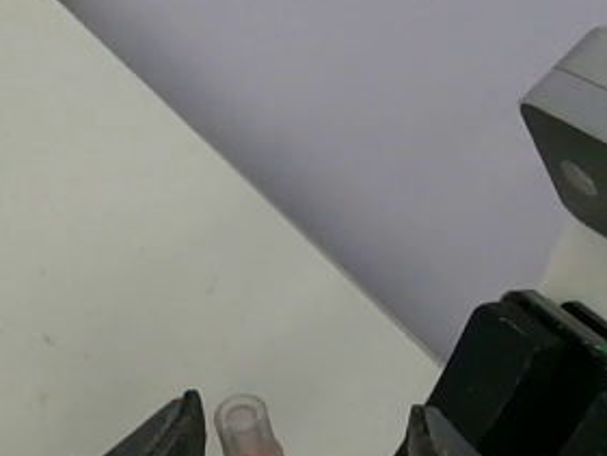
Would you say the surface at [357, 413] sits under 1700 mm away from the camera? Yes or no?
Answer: Yes.
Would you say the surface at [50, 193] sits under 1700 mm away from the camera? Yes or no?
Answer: Yes.
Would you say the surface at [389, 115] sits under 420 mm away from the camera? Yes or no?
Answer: No.
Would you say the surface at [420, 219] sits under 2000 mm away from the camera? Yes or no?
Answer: Yes.
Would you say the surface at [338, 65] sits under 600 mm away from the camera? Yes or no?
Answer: No.
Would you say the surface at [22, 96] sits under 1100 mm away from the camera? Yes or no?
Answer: Yes.
